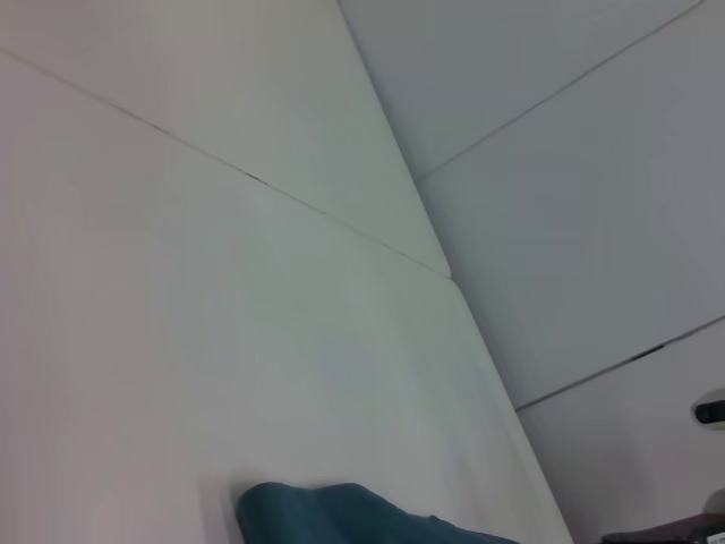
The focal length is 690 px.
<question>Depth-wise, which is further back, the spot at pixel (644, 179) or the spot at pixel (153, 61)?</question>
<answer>the spot at pixel (644, 179)</answer>
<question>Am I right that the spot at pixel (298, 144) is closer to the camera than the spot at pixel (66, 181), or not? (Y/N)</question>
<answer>N</answer>
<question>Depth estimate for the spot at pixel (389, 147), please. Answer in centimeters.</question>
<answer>approximately 105.6 centimetres</answer>
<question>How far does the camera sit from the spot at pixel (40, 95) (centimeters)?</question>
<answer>approximately 41.0 centimetres</answer>
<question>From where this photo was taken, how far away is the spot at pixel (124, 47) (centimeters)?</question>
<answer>approximately 52.2 centimetres</answer>
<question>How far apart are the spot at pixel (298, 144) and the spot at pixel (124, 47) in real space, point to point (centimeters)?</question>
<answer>approximately 24.0 centimetres</answer>
